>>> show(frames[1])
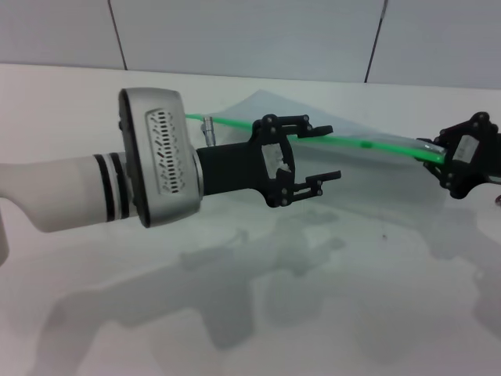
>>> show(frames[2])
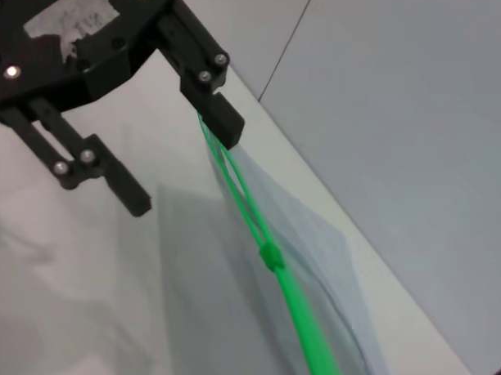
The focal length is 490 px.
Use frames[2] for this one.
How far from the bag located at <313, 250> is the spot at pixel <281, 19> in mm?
286mm
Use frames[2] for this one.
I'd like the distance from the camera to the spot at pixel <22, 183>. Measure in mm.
367mm
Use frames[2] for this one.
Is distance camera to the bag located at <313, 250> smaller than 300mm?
No
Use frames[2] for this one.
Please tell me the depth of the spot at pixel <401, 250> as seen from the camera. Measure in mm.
475mm
